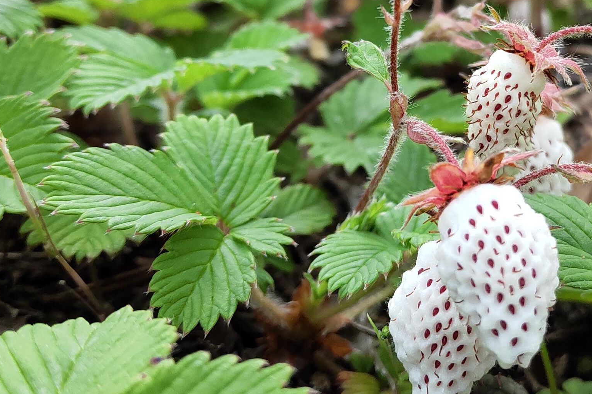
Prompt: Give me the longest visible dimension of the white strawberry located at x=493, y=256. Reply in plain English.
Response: The longest side of the white strawberry located at x=493, y=256 is approximately 1.9 centimetres.

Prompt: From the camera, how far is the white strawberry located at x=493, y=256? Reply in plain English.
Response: The white strawberry located at x=493, y=256 is at a depth of 9.4 centimetres.

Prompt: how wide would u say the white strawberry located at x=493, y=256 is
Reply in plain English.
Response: The physical width of the white strawberry located at x=493, y=256 comes out to 1.1 centimetres.

